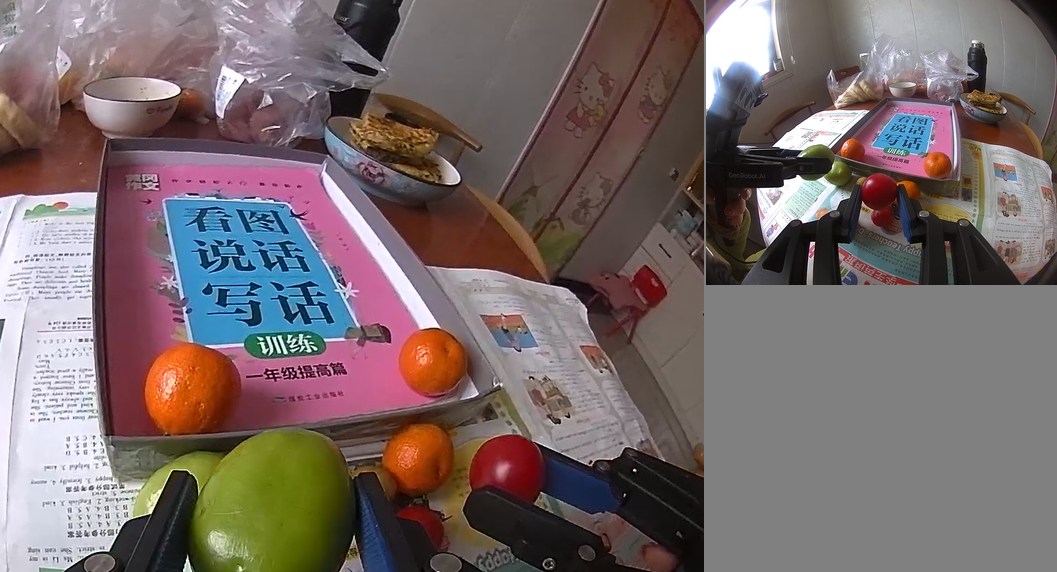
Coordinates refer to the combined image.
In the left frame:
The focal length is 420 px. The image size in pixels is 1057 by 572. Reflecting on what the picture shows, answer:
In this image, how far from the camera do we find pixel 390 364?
0.273 meters

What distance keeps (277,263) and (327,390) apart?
0.370ft

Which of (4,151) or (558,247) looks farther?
(558,247)

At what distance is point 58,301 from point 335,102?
0.572m

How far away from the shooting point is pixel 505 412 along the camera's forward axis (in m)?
0.299

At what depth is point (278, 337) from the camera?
25.3 centimetres

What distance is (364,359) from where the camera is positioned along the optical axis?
0.875 ft

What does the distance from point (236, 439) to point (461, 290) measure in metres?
0.300

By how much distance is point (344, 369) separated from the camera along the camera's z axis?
253 mm

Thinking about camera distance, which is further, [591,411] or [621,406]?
[621,406]

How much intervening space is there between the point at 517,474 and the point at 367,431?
0.088 m

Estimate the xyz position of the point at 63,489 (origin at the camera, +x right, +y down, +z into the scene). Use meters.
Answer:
(-0.128, 0.087, 0.141)

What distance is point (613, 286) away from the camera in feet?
8.338

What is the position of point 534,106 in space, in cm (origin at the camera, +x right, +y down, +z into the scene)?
(75.8, -75.3, 152.0)

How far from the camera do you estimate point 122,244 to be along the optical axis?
26.5 centimetres

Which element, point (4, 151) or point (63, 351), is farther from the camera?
point (4, 151)

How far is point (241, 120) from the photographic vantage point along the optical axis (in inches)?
18.60
